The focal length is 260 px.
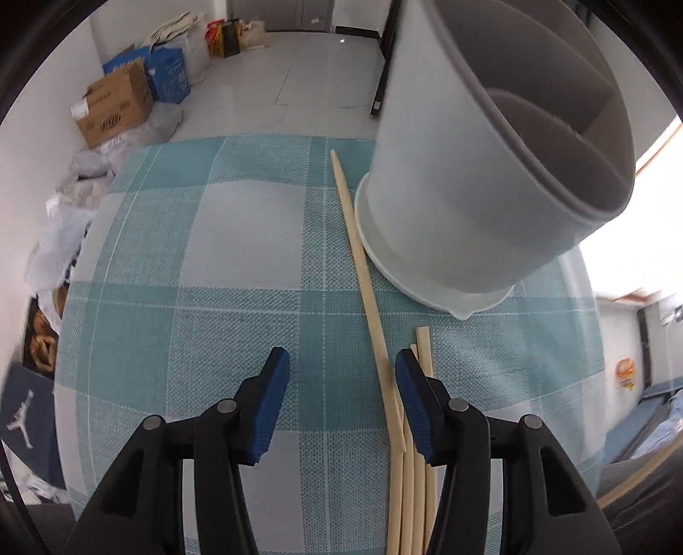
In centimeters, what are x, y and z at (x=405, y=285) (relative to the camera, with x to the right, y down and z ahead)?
(3.0, -0.3, 11.9)

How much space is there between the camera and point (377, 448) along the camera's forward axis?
97mm

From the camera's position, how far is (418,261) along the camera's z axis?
11.2 cm

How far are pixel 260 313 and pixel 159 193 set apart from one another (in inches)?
4.18

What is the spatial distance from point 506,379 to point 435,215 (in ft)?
0.306

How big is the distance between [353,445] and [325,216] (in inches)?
4.33

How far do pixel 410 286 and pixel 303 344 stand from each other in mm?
55

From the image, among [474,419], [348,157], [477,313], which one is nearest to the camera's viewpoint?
[474,419]

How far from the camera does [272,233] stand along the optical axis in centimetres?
12.6

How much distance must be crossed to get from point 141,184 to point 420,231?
0.174 metres

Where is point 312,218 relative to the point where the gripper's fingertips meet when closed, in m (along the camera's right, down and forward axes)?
(-0.014, -0.072, 0.001)

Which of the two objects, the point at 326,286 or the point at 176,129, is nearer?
the point at 326,286

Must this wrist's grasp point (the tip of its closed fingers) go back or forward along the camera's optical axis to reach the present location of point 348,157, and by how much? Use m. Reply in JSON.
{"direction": "forward", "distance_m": 0.022}

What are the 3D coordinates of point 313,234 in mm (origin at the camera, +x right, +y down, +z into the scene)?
(-13, -29, 129)

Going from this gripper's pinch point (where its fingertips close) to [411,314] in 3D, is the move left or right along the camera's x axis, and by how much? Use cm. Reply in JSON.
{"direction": "right", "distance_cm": 3.3}

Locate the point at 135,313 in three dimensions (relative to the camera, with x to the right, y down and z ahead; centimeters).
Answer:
(-10.2, 1.1, 10.1)

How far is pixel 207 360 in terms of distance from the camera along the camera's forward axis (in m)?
0.101

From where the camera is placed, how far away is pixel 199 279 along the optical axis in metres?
0.113

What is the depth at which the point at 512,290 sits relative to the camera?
133 millimetres

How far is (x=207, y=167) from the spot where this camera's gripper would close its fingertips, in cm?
14.0

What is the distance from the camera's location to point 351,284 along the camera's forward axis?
0.399 ft

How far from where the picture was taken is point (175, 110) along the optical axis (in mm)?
671

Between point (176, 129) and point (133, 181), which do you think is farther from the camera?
point (176, 129)

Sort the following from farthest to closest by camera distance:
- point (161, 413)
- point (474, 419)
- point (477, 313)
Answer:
point (477, 313) → point (161, 413) → point (474, 419)

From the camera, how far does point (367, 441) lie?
97 millimetres

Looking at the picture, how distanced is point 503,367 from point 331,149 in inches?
6.47

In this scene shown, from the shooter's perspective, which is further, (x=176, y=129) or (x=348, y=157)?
(x=176, y=129)
